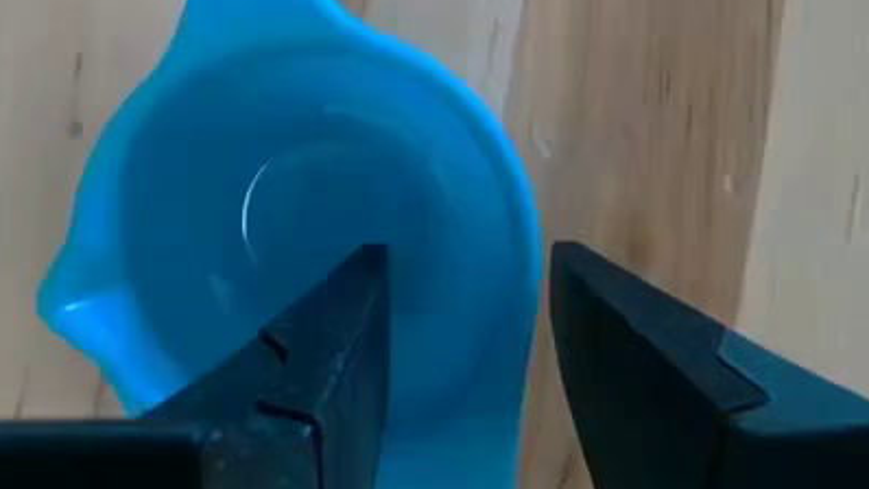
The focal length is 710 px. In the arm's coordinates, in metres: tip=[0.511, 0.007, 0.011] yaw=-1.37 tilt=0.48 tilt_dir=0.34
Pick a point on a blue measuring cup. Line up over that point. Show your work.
Blue measuring cup: at (298, 147)
Where the gripper would land: (478, 271)
Offset right in the picture ≈ -0.028 m
Offset up in the picture ≈ 0.020 m
Picture right, in the arm's axes = (cos(yaw), sin(yaw)) = (cos(-1.37), sin(-1.37)) = (0.199, -0.980)
Picture up, in the arm's axes = (-sin(yaw), cos(yaw)) = (0.980, 0.199)
Move = offset right × picture right + offset up × picture up = -0.028 × (0.199, -0.980) + 0.020 × (0.980, 0.199) = (0.014, 0.031) m
Goal = tip + move = (0.511, 0.007) + (0.014, 0.031) = (0.525, 0.038) m
Length of the move = √(0.014² + 0.031²) = 0.034 m
Lined up to begin with (within 0.02 m)? 0.034 ≥ 0.02, so no
